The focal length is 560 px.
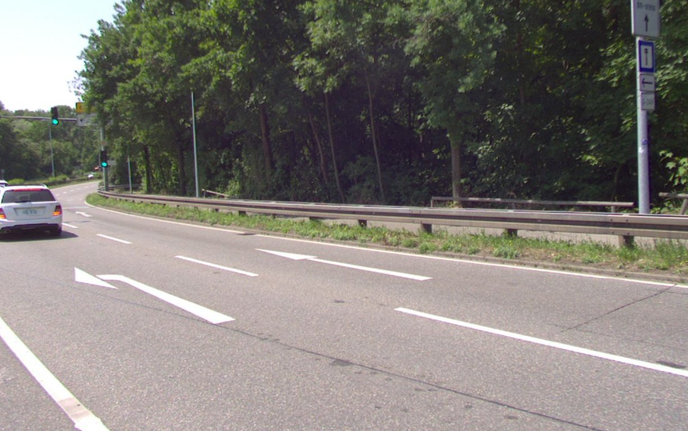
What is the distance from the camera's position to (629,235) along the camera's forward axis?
27.9 ft

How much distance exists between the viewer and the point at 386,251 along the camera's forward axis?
11.4 meters

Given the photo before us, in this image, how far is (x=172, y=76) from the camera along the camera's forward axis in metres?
22.3

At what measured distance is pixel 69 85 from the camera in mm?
30498

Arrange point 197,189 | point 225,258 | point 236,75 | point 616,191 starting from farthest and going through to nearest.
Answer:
point 197,189 → point 236,75 → point 616,191 → point 225,258

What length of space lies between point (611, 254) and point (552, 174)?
7767mm

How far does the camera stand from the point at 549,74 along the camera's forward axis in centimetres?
1604

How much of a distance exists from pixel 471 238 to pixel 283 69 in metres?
9.33

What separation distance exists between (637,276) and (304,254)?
5.74 meters

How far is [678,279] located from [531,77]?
9.35 m

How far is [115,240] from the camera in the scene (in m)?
14.3

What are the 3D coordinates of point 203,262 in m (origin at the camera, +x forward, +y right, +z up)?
(10.33, -2.61, -0.83)

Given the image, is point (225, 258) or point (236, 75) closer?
point (225, 258)

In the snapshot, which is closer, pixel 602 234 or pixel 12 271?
pixel 602 234

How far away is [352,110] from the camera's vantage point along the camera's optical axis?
2083 centimetres

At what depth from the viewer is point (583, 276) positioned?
8.09m

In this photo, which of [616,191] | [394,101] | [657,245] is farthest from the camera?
[394,101]

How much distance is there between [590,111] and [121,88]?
2258cm

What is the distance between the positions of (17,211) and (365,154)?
11989 mm

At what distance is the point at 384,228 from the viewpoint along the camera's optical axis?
1281 cm

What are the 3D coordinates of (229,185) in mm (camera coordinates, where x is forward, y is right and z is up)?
(27969, -5783, 1479)

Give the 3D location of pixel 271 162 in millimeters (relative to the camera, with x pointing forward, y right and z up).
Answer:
(23546, -3066, 2200)

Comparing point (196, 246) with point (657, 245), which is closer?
point (657, 245)
